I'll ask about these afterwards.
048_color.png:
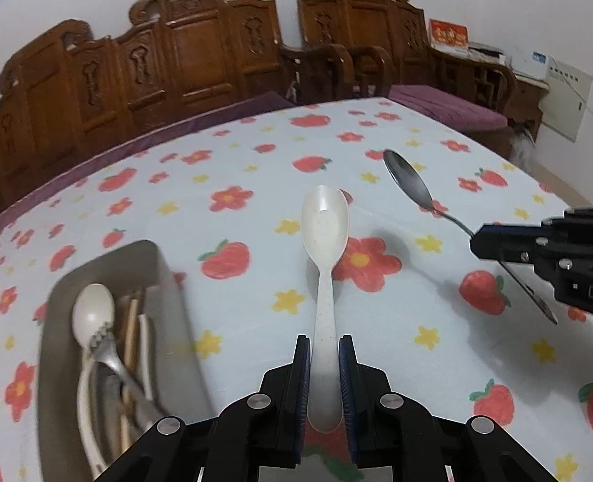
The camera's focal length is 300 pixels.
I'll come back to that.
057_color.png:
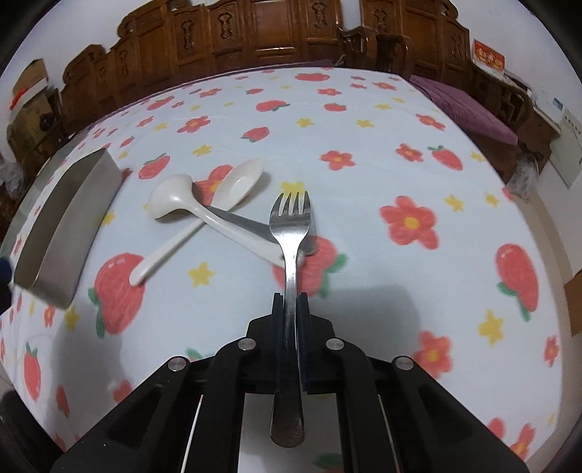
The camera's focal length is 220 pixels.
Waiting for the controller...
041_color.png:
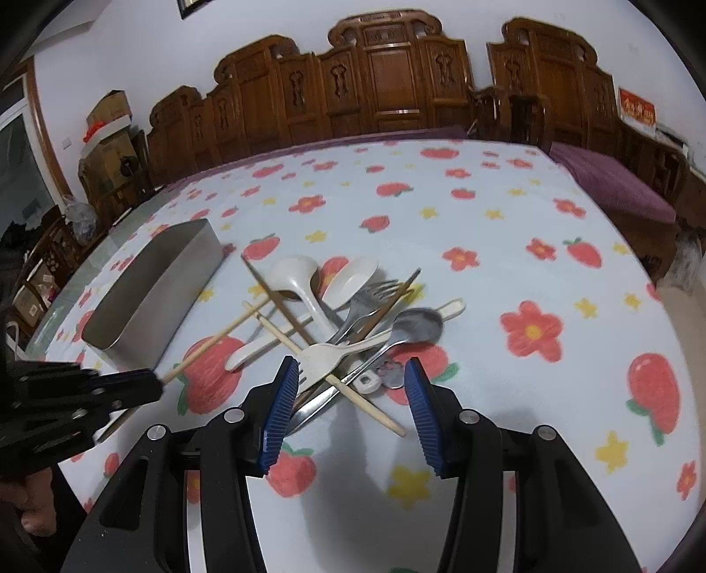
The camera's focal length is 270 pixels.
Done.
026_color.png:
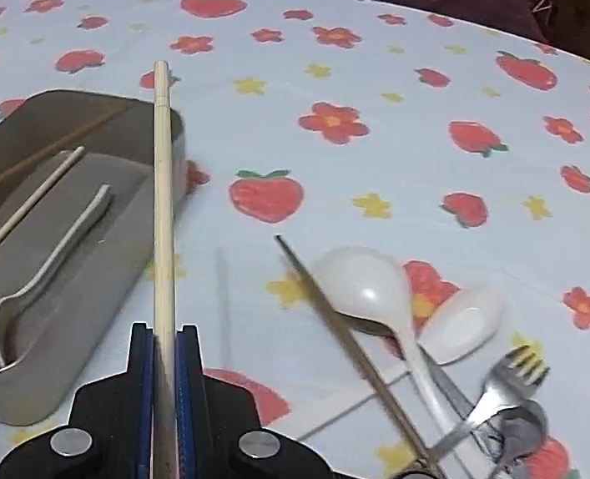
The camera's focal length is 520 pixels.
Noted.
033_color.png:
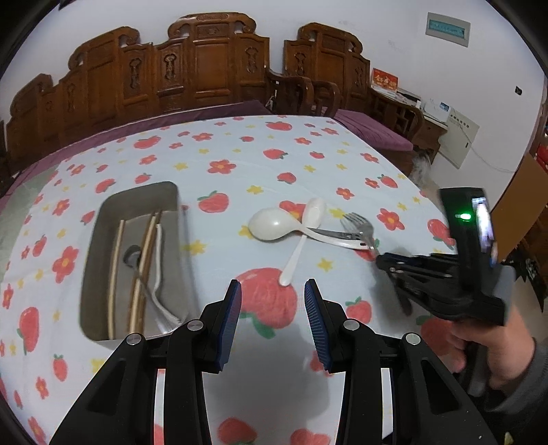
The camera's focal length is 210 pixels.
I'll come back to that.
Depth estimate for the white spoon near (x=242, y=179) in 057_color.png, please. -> 0.187 m
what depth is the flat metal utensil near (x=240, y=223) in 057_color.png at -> 0.174 m
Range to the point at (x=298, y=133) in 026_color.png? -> 0.395 m
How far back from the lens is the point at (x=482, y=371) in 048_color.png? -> 0.165 m
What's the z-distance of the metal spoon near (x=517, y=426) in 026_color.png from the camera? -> 0.234 m
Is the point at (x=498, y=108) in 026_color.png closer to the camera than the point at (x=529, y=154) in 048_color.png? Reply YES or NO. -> YES
